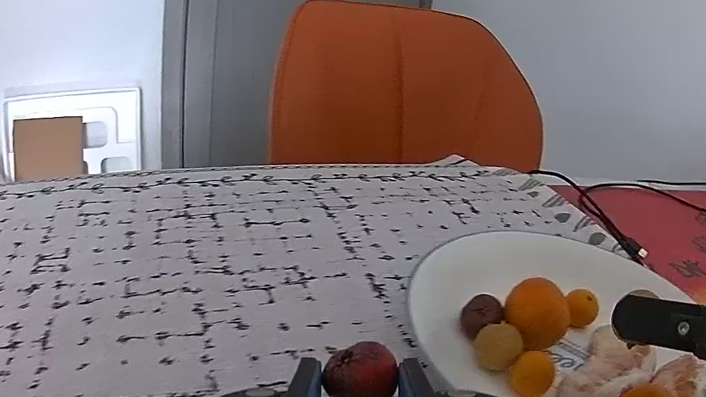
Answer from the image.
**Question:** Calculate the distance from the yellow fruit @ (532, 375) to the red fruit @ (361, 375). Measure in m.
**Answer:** 0.141

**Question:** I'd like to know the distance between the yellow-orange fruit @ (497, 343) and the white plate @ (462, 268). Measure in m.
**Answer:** 0.064

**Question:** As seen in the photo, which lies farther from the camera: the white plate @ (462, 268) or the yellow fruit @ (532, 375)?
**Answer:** white plate

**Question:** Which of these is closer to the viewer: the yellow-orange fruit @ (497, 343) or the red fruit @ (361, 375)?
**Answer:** red fruit

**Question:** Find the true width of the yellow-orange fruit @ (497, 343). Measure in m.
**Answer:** 0.027

